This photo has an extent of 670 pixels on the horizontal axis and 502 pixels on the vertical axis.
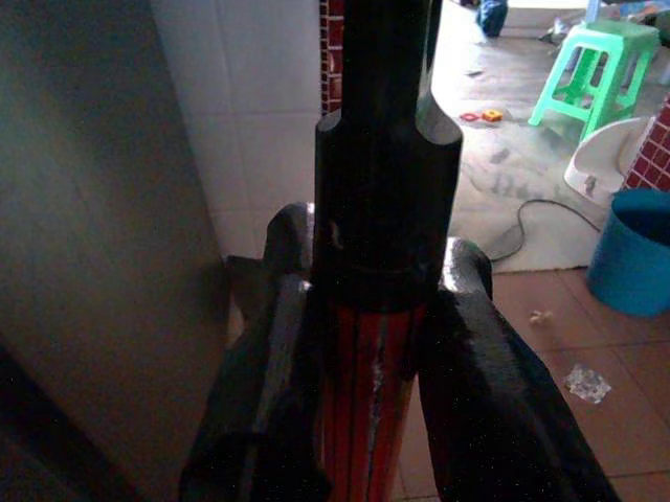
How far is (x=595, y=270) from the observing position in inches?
45.43

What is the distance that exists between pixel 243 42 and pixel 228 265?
55.6 cm

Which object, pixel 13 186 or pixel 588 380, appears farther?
pixel 588 380

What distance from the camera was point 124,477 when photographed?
0.473m

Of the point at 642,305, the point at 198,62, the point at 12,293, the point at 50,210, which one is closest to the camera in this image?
the point at 12,293

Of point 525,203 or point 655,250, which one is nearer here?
point 655,250

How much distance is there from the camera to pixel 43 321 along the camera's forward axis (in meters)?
0.359

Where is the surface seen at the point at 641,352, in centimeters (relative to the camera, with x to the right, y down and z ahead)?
(73.2, 25.3, 101.9)

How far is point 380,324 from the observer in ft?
0.247

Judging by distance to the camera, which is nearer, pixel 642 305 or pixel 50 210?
pixel 50 210

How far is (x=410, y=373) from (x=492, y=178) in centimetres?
168.5

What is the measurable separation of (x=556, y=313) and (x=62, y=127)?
1.138 meters

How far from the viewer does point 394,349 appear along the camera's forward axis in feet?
0.260

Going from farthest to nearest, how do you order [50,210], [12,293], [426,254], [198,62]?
[198,62] > [50,210] > [12,293] > [426,254]

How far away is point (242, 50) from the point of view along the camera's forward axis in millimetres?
818

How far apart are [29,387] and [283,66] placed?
69.9 centimetres

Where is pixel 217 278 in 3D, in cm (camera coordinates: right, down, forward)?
(-27.4, 6.9, 96.5)

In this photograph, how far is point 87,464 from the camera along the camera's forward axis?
43.5 cm

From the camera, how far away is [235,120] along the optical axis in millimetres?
906

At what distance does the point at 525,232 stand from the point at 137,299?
1210 millimetres

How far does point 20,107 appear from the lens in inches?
13.80

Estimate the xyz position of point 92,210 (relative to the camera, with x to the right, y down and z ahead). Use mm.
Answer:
(-260, -40, 449)

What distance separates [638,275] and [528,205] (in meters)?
0.525
